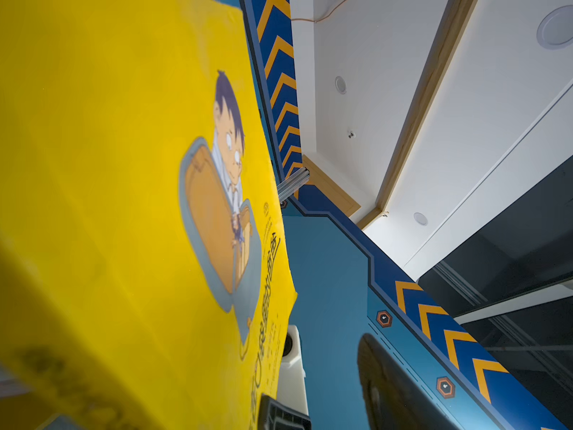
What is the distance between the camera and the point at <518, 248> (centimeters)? 262.5
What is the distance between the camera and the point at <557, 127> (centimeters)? 113.0
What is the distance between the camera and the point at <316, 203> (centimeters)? 92.1
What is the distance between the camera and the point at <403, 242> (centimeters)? 268.1
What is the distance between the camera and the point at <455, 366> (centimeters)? 65.0
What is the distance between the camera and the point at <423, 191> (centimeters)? 201.6
